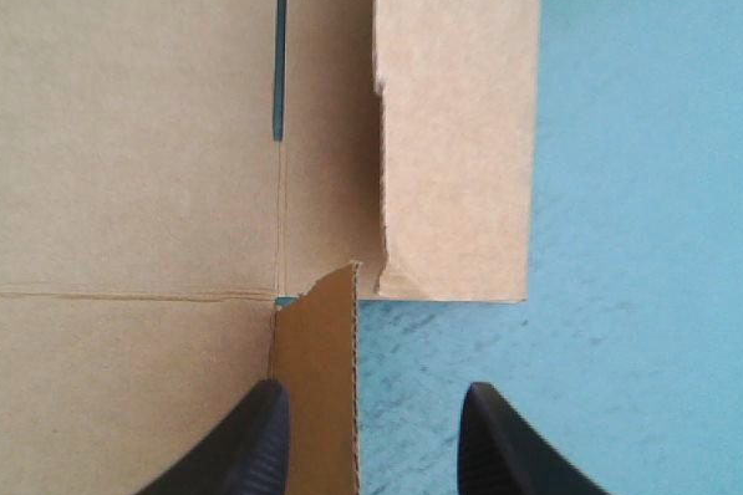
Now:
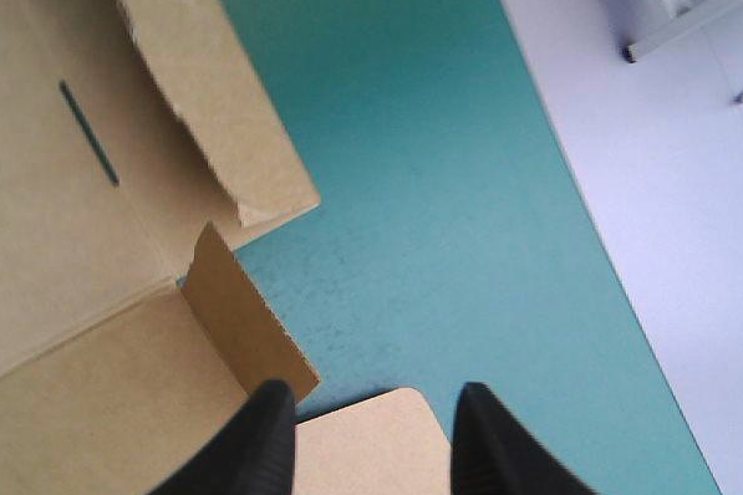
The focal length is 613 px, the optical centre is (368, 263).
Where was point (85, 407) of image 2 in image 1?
[114, 363]
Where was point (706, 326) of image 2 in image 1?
out of view
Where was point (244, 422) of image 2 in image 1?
on the gripper
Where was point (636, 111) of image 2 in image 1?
out of view
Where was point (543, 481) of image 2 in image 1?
on the gripper
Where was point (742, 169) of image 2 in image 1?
out of view
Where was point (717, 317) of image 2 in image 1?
out of view
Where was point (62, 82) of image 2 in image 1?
out of view
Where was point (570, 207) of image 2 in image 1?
out of view
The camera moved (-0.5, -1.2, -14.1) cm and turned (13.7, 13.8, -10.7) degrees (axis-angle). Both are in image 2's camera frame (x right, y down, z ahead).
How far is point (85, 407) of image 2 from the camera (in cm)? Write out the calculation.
Match in image 1: (114, 363)
Lens distortion: small
With the camera's turn undone = (114, 363) rotated by (-13.7, -13.8, 10.7) degrees = (-143, 474)
Disparity in x = -143 - 85 = -228 px
Pixels from centre = -143 - 368 = -511 px
Depth = (focal length · move right - pixels from centre · move ahead) / disparity = (613 · (-0.5) - (-511) · (-14.1)) / (-228) = (-306.5 - 7205.1) / (-228) = -7511.6 / (-228) = 32.9 cm
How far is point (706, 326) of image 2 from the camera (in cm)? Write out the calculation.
Match in image 1: out of view, so can't triangulate
Depth ≈ 155.6 cm
